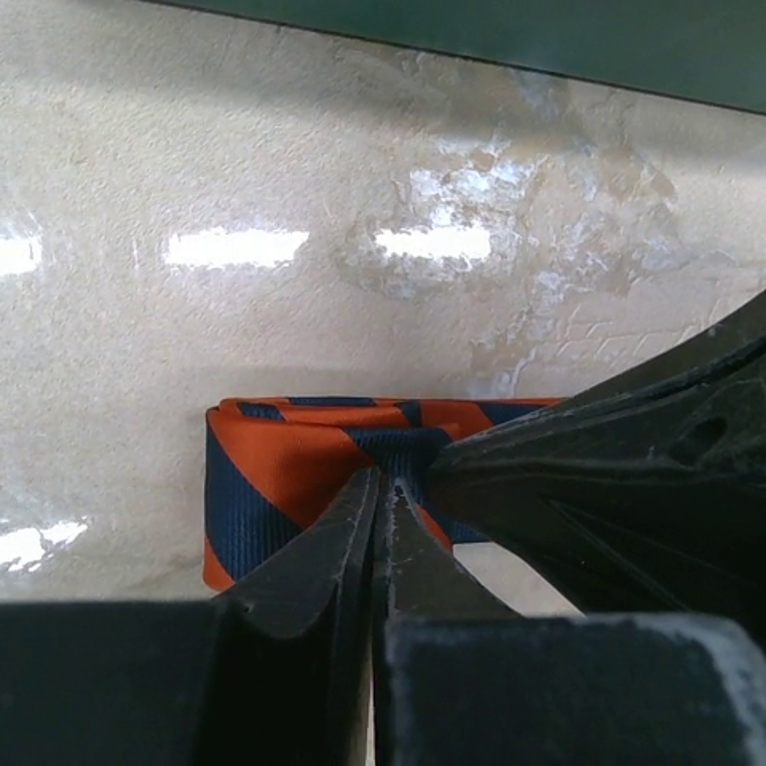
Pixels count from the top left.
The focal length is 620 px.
Question: How far do the arm's fingertips sit from the fabric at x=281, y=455 (cm)?
Answer: 2.5

